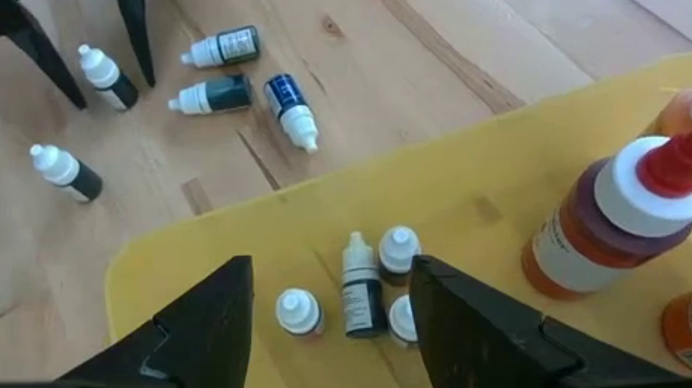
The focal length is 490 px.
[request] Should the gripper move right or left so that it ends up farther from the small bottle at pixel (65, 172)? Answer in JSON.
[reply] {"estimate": "right"}
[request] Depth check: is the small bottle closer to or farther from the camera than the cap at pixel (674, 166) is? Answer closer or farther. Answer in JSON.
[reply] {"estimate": "farther"}
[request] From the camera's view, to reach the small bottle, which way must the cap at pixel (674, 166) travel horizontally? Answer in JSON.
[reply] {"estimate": "left"}
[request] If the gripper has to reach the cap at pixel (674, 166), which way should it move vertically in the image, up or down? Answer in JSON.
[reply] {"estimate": "up"}
